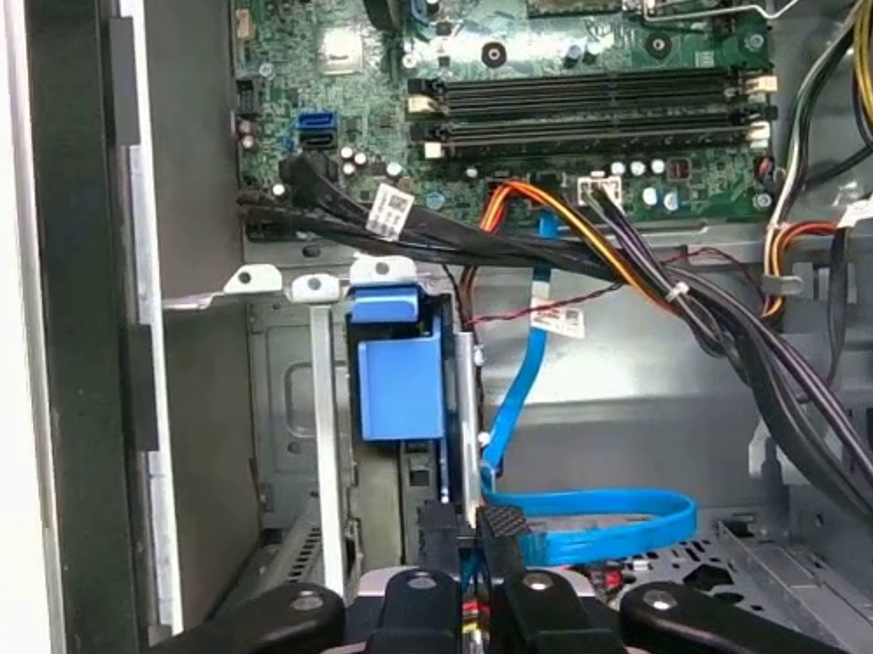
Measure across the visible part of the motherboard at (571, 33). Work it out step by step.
Real size: about 24.5 cm
Opposite edges: (233, 33), (768, 33)
Apparent size = 768 - 233 = 535 px
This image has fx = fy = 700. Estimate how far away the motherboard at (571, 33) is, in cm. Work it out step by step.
Distance = focal length * real size / apparent size = 700 * 24.5 / 535 = 32.1 cm
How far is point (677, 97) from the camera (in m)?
0.309
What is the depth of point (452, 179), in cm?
31.9
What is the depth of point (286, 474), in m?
0.338
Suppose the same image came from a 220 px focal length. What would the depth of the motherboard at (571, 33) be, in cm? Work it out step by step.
Distance = focal length * real size / apparent size = 220 * 24.5 / 535 = 10.1 cm
